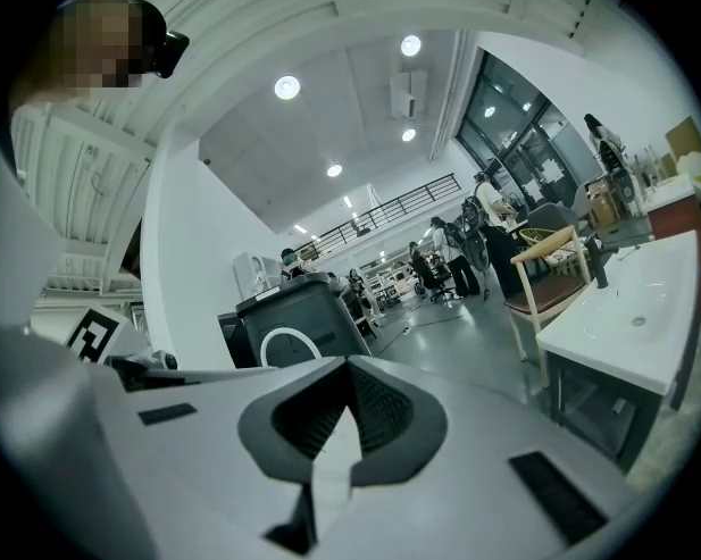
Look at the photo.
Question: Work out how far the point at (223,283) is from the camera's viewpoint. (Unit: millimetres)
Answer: 1660 millimetres

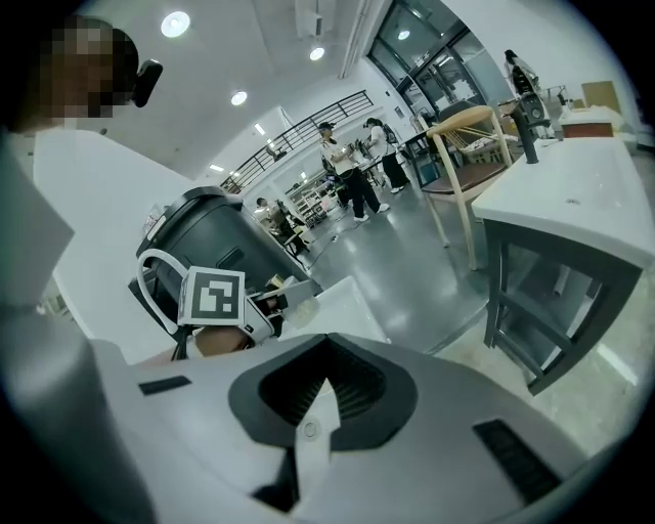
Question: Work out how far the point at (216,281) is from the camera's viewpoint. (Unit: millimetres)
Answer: 154 millimetres

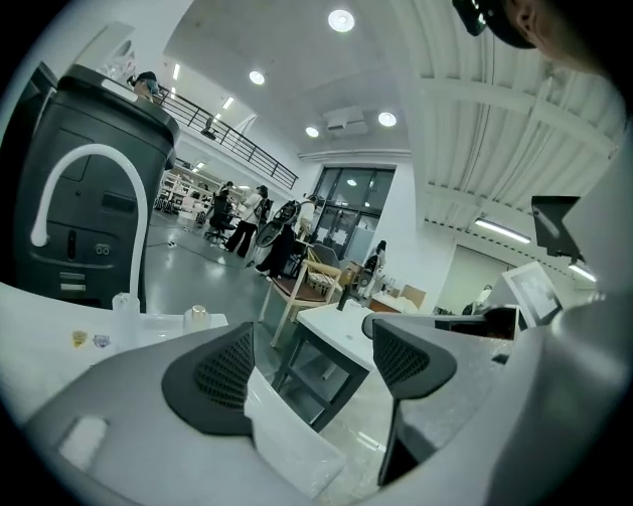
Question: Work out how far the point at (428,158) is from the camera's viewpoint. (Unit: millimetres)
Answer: 1606 millimetres

